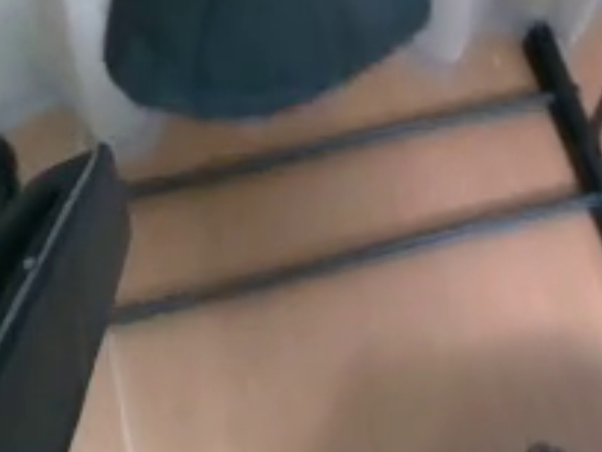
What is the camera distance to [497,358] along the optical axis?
1.21 meters

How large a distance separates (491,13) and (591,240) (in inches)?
14.31

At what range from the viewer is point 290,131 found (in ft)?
4.42

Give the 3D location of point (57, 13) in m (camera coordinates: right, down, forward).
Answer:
(-0.261, -0.233, 1.085)

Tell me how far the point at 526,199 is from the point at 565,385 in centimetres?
26.6

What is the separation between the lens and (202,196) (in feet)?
4.31

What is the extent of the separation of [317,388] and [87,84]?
0.46 metres

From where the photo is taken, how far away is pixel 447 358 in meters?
1.22

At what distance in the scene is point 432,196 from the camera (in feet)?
4.31

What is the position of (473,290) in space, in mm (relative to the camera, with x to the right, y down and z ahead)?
(230, 86, 1255)

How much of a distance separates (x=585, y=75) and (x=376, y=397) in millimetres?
587

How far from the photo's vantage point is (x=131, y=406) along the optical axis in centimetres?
120.2

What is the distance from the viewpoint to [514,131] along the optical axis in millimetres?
1355

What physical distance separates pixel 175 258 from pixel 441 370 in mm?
372

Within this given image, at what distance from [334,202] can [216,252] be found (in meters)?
0.17

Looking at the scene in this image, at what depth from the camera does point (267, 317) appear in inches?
49.02

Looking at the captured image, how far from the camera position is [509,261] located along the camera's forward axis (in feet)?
4.17

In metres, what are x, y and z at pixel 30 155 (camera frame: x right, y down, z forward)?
(-0.354, -0.095, 1.333)
